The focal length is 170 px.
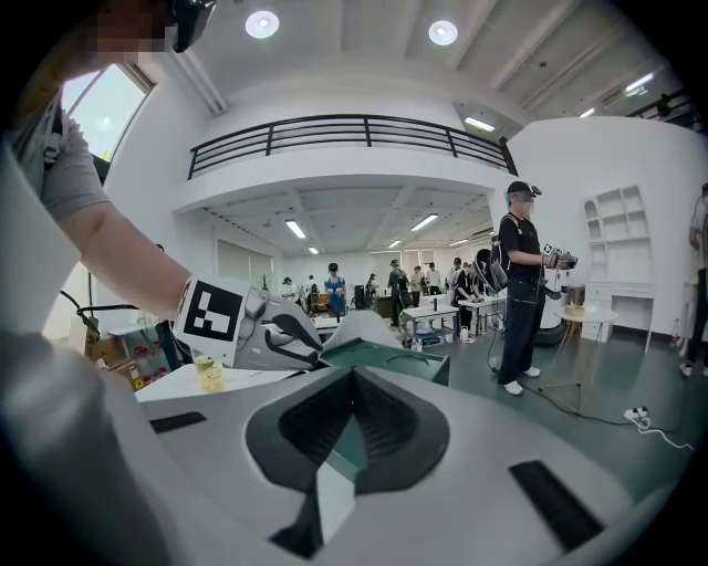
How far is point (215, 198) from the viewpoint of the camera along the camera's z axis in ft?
6.101

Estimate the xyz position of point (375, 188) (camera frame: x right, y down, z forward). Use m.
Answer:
(0.357, -1.670, 2.675)

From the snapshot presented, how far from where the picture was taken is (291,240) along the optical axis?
4.795m

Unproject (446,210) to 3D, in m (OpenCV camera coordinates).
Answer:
(2.209, -1.783, 3.571)

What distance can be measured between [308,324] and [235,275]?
4478 millimetres

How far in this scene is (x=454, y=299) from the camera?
273.1 cm

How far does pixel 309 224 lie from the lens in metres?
4.005

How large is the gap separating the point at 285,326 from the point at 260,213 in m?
3.773

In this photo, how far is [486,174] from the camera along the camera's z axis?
207.3 centimetres

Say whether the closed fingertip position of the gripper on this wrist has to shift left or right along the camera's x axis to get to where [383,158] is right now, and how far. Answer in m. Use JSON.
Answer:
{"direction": "right", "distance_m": 0.390}

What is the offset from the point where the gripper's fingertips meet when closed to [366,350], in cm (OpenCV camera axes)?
(3.4, 10.4, 27.0)

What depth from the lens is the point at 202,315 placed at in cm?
12.6

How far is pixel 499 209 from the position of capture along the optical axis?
2140 millimetres

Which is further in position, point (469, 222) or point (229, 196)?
point (469, 222)

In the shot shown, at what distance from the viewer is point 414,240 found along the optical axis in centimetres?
497.9

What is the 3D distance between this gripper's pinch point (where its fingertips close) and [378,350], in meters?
0.285

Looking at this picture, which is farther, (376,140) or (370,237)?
(370,237)

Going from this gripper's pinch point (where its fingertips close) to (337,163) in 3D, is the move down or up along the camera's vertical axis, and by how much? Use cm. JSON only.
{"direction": "up", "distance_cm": 164.2}

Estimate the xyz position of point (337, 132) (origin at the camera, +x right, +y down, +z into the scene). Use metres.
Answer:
(-0.263, -2.343, 2.045)

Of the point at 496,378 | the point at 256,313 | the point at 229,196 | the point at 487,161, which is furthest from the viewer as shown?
the point at 487,161

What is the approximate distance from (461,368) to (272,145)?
3.868 meters

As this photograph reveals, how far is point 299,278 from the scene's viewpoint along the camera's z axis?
17.042 feet

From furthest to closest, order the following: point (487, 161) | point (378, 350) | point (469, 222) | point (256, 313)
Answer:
point (469, 222), point (487, 161), point (378, 350), point (256, 313)

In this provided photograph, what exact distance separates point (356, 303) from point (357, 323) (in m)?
4.099

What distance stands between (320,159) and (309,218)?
1837mm

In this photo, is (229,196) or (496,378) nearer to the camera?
(496,378)

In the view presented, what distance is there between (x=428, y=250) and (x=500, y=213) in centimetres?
305.2
